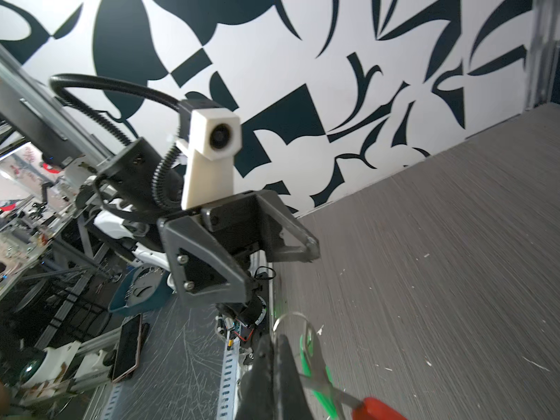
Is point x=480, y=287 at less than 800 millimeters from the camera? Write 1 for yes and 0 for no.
1

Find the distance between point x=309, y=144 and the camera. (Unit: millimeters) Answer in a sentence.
Point x=309, y=144 appears at a camera distance of 651 millimeters.

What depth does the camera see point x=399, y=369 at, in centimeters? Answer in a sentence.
The camera is separated from point x=399, y=369 by 36.4 centimeters.

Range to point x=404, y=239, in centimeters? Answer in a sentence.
Point x=404, y=239 is at a depth of 49.8 centimeters.

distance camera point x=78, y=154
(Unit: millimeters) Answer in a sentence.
The camera sees point x=78, y=154 at a depth of 623 millimeters.

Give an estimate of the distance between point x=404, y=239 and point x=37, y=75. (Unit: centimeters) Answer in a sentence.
The segment joining point x=404, y=239 and point x=37, y=75 has a length of 87.5 centimeters.

